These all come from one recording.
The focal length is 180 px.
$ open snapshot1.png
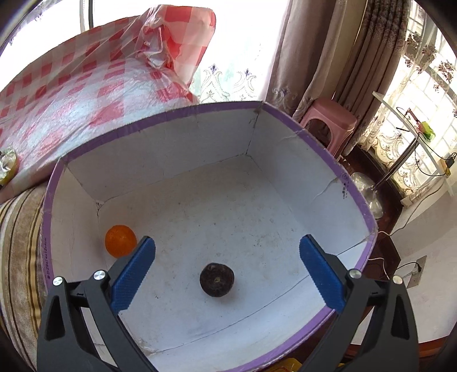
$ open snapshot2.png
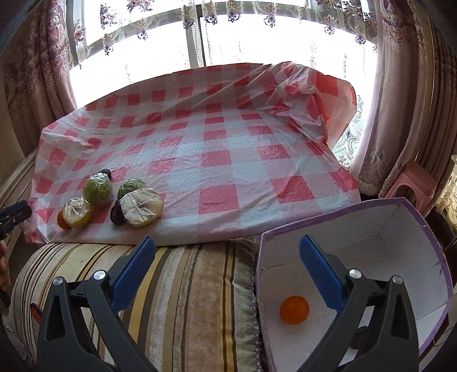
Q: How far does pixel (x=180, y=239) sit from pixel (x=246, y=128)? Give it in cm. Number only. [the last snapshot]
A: 32.7
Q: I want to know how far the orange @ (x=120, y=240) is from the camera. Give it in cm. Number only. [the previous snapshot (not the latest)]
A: 17.6
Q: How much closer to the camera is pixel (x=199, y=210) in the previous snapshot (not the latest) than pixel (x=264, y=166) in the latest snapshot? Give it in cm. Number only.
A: 5.2
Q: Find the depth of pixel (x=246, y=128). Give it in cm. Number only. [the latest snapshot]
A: 43.4
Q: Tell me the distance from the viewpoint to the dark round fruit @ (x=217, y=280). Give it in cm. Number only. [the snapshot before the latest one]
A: 18.1
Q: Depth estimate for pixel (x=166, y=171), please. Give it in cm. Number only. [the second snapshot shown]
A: 32.4
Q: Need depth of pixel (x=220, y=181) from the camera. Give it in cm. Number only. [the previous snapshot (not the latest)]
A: 28.6
